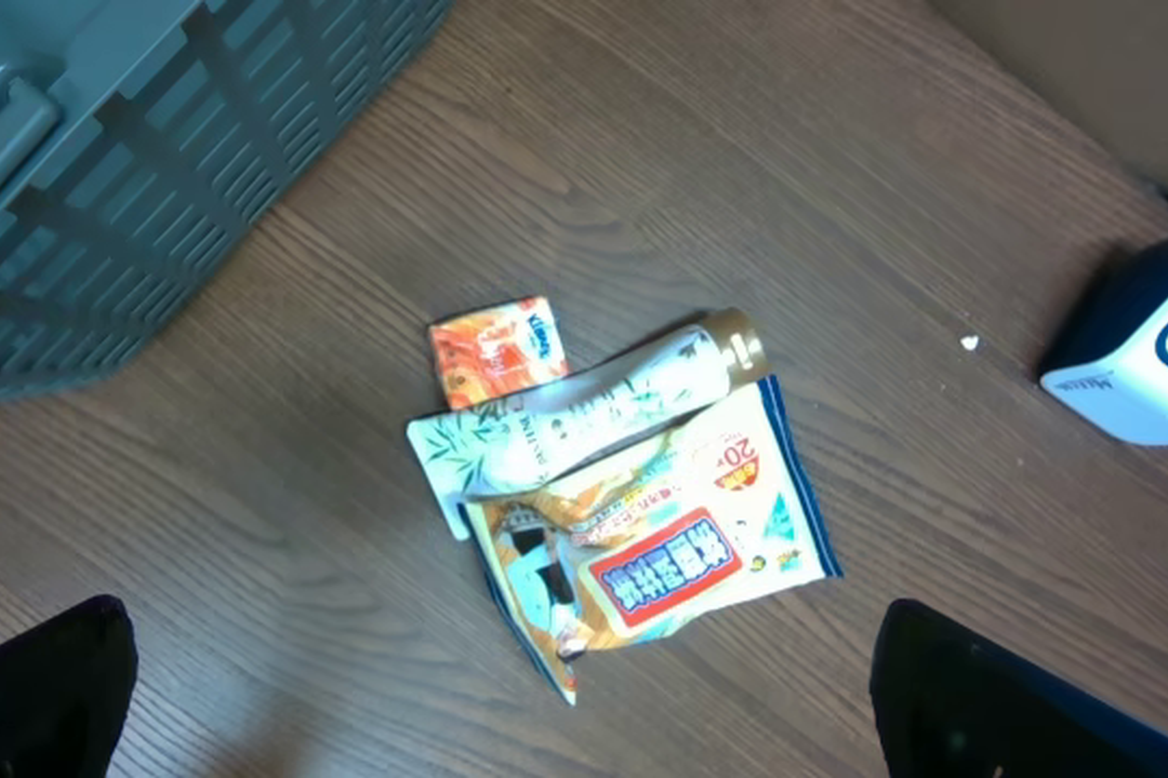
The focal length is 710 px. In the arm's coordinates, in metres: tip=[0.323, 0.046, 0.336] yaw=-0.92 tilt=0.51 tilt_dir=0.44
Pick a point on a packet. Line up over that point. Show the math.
Packet: at (675, 530)
Where the gripper would land: (428, 467)
Error right in the image ≈ 0.148 m
Error up in the image ≈ -0.036 m
Image right, in the arm's axes = (cos(yaw), sin(yaw)) = (cos(-0.92), sin(-0.92)) = (0.606, -0.796)
Image up, in the arm's axes = (-sin(yaw), cos(yaw)) = (0.796, 0.606)
Move = error right × image right + error up × image up = 0.148 × (0.606, -0.796) + (-0.036) × (0.796, 0.606) = (0.061, -0.140) m
Goal = tip + move = (0.323, 0.046) + (0.061, -0.140) = (0.384, -0.094) m
Length of the move = √(0.061² + (-0.140)²) = 0.153 m
Lined up before the move (within 0.02 m)? 0.153 ≥ 0.02, so no
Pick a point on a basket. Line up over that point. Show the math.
Basket: at (55, 143)
Where the gripper would land: (428, 467)
Error right in the image ≈ -0.110 m
Error up in the image ≈ 0.105 m
Image right, in the arm's axes = (cos(yaw), sin(yaw)) = (cos(-0.92), sin(-0.92)) = (0.606, -0.796)
Image up, in the arm's axes = (-sin(yaw), cos(yaw)) = (0.796, 0.606)
Move = error right × image right + error up × image up = -0.110 × (0.606, -0.796) + 0.105 × (0.796, 0.606) = (0.017, 0.151) m
Goal = tip + move = (0.323, 0.046) + (0.017, 0.151) = (0.340, 0.197) m
Length of the move = √(0.017² + 0.151²) = 0.152 m
Lined up before the move (within 0.02 m)? 0.152 ≥ 0.02, so no
